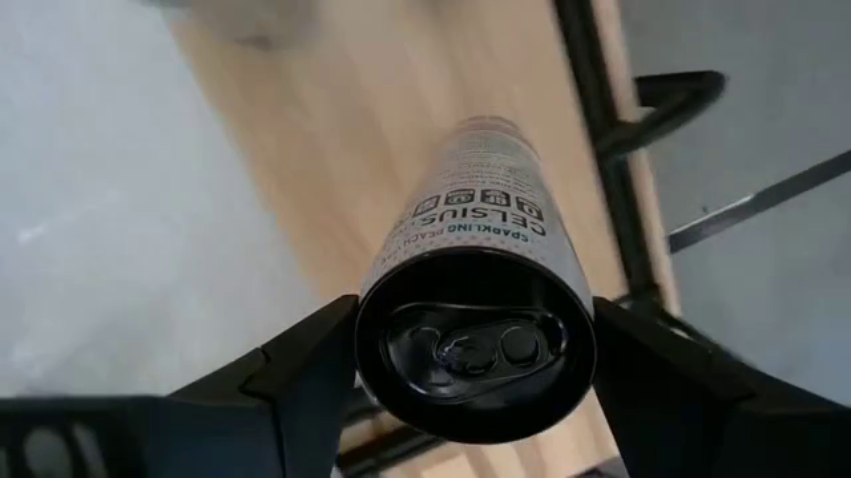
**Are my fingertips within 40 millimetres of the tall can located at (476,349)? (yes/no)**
Yes.

